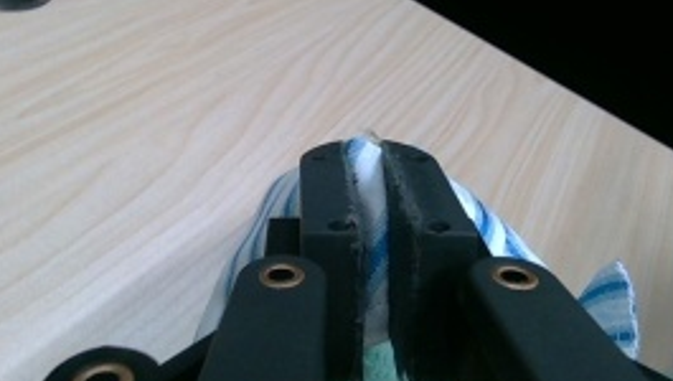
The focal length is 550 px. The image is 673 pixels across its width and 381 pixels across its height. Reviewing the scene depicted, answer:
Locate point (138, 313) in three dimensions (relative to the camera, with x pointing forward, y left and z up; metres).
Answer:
(0.202, 0.073, -0.045)

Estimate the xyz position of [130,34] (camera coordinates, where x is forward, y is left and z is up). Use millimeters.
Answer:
(309, 119, 90)

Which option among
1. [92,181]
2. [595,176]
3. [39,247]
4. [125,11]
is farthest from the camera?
[595,176]

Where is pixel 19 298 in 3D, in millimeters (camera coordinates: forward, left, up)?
(192, 112, -38)

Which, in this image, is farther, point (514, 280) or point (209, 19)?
point (209, 19)

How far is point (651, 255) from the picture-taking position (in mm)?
318

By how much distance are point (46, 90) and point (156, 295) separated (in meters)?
0.126

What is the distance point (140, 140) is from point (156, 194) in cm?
3.4

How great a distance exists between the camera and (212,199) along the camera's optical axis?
24.8 cm

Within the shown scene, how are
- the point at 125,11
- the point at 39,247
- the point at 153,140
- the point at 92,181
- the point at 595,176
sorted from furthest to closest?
the point at 595,176
the point at 125,11
the point at 153,140
the point at 92,181
the point at 39,247

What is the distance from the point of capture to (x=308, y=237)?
83mm

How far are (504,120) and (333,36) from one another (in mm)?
127

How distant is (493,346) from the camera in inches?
2.58

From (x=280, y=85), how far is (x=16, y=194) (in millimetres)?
154

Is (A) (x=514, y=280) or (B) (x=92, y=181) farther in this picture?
(B) (x=92, y=181)

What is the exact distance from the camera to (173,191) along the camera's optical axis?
24.4 cm

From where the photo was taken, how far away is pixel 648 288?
11.76 inches

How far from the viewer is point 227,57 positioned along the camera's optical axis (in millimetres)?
321

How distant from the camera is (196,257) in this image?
0.739ft

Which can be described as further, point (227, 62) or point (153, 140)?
point (227, 62)

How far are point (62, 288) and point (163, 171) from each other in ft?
0.231

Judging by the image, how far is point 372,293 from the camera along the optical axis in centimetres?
9.6

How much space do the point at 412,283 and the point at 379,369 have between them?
0.019 m
